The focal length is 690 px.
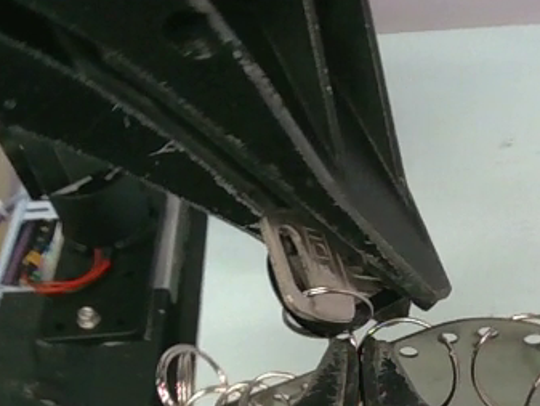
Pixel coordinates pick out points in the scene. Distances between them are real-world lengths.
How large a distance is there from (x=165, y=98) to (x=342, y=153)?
0.039m

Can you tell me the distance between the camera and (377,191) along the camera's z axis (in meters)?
0.150

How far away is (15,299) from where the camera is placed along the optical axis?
0.495 m

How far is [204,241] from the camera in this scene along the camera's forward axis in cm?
51.9

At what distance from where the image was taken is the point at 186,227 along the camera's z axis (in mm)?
532

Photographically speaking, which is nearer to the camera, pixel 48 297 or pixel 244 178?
pixel 244 178

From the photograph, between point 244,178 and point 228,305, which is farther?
point 228,305

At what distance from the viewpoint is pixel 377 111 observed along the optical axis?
164 mm

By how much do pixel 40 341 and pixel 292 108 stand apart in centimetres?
37.2

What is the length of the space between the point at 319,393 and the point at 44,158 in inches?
13.43

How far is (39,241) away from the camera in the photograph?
0.537 meters

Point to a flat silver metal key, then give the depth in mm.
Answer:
[311,280], 143 mm

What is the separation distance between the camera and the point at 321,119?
0.144 metres

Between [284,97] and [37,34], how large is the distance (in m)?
0.045

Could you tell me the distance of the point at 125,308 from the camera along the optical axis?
1.535 ft

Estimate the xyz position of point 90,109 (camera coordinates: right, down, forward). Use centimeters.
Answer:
(-3.1, -1.6, 13.0)

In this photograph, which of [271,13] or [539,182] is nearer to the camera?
[271,13]

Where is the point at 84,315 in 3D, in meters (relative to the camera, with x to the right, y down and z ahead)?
(-0.119, 0.074, 0.465)
